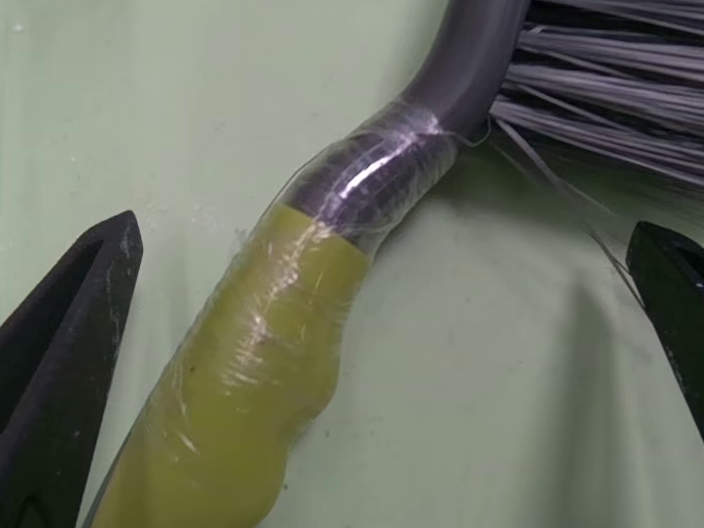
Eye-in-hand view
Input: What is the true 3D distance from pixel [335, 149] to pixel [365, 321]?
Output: Close to 4.0 centimetres.
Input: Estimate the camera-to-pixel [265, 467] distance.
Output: Roughly 11.5 centimetres from the viewpoint.
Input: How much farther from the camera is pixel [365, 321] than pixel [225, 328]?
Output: I'd say 2.9 centimetres.
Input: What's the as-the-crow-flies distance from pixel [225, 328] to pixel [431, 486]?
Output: It comes to 5.7 centimetres.
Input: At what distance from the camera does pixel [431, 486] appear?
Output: Pixel [431, 486] sits about 13.7 centimetres away.
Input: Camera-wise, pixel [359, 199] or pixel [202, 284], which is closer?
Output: Should be pixel [359, 199].
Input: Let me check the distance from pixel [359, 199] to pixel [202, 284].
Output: Roughly 4.7 centimetres.
